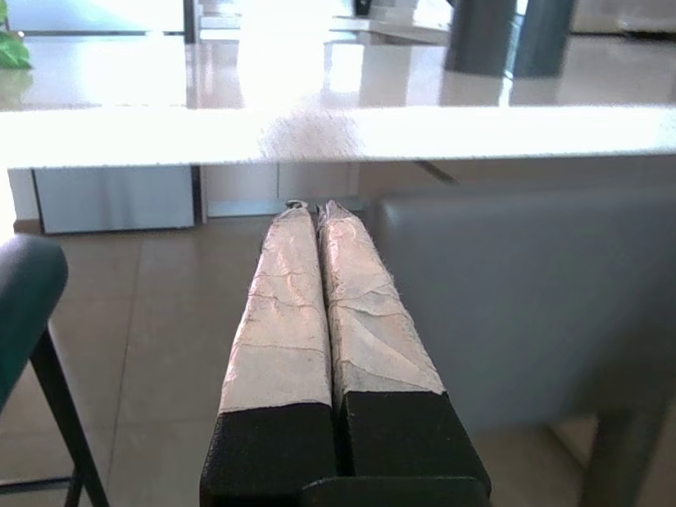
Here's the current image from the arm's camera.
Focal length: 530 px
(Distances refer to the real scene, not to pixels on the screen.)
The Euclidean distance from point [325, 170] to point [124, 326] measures 1.1 meters.
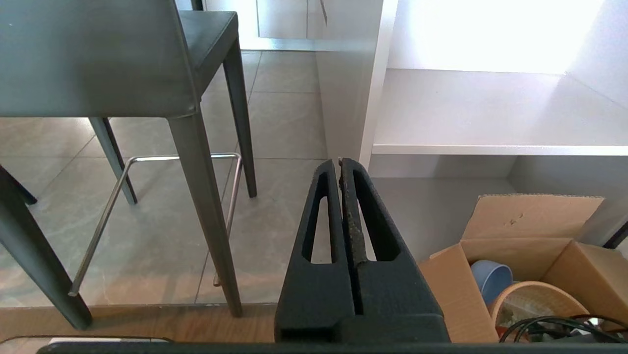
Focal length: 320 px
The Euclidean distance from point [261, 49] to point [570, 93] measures 1.9 meters.
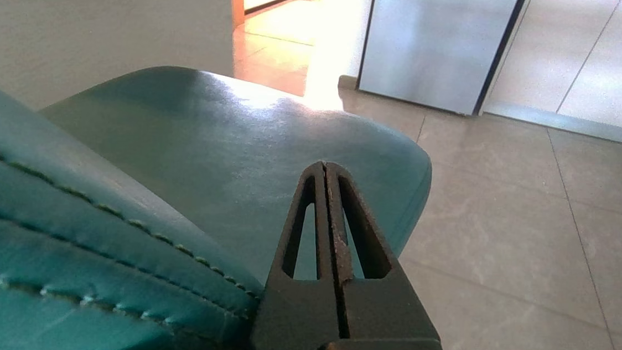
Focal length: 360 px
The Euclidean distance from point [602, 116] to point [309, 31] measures 2.0 meters.
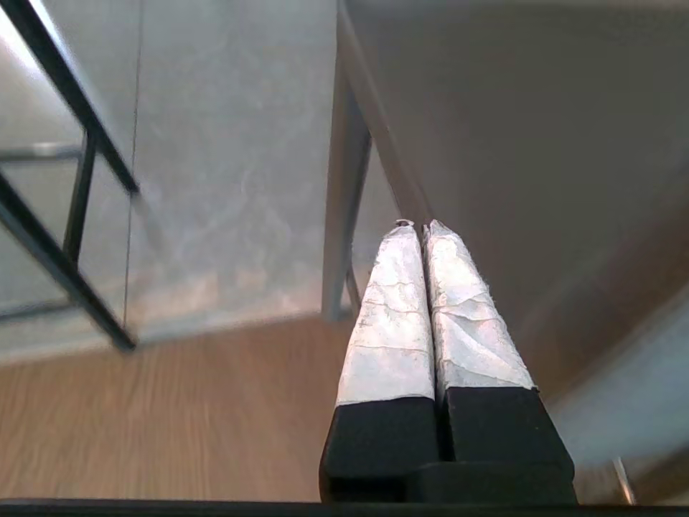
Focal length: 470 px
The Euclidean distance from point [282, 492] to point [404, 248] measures 0.7 meters.
